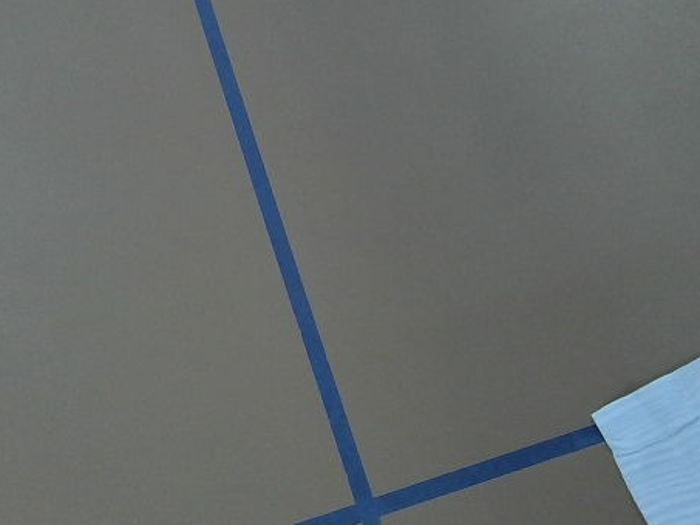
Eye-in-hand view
Question: Depth to the point at column 221, row 501, please.
Answer: roughly 38.3 centimetres

Question: How far is it from the point at column 221, row 501 over to the point at column 164, row 320?
Answer: roughly 10.6 centimetres

Question: Farther one, the point at column 353, row 19 or the point at column 417, row 439?
Answer: the point at column 353, row 19

Question: Distance of the point at column 320, row 314 from the lens?
Answer: roughly 40.6 centimetres

Question: Guess how far the point at column 252, row 377 is from the lens.
Answer: roughly 39.9 centimetres

Question: How far away from the viewer does the point at column 164, row 320 sit?
Answer: roughly 40.8 centimetres

Question: How far off is the point at column 197, row 113 from whoever took this picture?
Answer: roughly 43.9 centimetres

Question: How much is the distance from the point at column 417, row 439 to the point at column 252, row 377?
Answer: roughly 9.7 centimetres

